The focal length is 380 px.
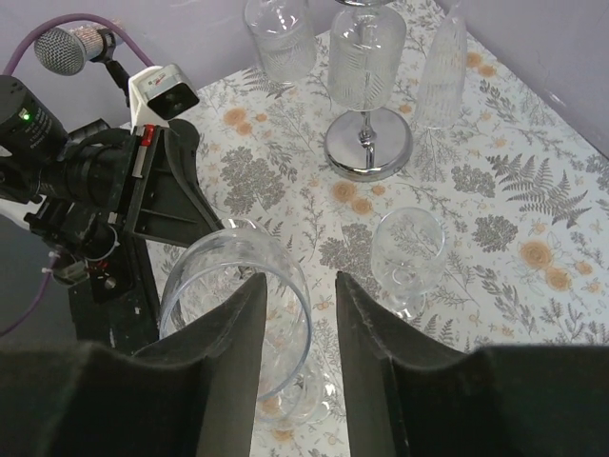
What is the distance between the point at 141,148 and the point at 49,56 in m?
0.216

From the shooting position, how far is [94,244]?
583 mm

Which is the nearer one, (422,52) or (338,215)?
(338,215)

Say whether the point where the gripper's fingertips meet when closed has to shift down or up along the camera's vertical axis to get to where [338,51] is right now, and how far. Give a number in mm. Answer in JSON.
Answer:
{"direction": "up", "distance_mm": 183}

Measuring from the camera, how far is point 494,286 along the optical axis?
49.9cm

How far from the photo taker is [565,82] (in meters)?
0.582

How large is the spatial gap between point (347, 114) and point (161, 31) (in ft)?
1.277

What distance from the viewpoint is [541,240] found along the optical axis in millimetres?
514

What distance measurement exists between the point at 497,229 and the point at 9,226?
0.863 m

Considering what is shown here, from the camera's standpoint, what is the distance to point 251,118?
2.343 feet

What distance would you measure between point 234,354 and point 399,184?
54.6 centimetres

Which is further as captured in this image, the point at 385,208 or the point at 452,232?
the point at 385,208

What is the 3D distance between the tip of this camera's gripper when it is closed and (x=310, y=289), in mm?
399

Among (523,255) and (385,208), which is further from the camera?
(385,208)

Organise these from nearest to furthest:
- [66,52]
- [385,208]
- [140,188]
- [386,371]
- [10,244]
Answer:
1. [386,371]
2. [140,188]
3. [66,52]
4. [385,208]
5. [10,244]

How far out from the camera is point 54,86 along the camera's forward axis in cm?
69.7

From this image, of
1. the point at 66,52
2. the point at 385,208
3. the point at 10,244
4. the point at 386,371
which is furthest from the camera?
the point at 10,244

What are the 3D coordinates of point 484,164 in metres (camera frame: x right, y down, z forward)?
(0.282, -0.107, 0.582)

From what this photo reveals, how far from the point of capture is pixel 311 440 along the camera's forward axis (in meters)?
0.458

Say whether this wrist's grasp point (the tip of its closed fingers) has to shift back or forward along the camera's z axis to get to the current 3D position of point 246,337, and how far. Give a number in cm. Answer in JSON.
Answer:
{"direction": "back", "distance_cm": 4.7}

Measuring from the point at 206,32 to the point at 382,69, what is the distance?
1.750 ft

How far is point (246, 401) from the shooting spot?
103 millimetres

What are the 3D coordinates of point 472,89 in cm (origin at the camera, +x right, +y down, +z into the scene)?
(29.4, -25.0, 65.0)

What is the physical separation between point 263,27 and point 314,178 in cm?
29.7

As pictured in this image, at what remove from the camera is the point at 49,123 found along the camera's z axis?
313 millimetres

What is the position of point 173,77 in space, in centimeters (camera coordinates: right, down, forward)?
(-11.7, -13.9, 33.2)

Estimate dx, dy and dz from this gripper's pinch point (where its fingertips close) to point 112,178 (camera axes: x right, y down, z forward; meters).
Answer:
(-0.170, -0.067, 0.181)
